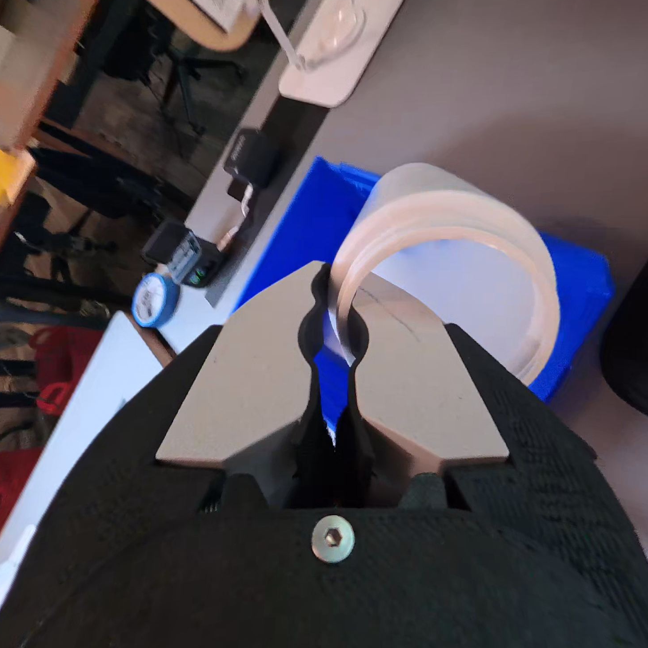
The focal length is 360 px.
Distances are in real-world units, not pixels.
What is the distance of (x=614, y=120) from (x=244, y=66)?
2.095 metres

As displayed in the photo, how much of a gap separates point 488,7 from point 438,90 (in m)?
0.112

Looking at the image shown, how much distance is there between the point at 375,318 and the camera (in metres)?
0.096

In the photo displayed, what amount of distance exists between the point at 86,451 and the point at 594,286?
1.030 feet

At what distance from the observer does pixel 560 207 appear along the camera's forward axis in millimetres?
327

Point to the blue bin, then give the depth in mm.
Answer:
[306, 234], 415 mm

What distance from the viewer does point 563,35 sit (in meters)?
0.343

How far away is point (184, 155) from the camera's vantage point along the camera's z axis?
200.7cm

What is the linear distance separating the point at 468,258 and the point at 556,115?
1.081ft

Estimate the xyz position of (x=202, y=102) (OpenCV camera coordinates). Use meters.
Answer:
(-0.704, -1.305, 1.995)

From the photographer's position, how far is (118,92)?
2.713 m

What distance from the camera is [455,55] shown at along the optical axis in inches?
16.06

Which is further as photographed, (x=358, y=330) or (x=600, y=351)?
(x=600, y=351)

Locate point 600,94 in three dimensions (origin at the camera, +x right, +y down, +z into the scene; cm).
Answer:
(27.0, -22.5, 31.8)

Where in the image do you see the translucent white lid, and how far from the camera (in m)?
(456, 267), 0.141 m

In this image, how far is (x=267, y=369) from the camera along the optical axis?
83mm

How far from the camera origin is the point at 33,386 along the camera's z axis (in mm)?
2248

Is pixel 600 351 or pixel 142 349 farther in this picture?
pixel 142 349

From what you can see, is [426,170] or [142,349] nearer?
[426,170]
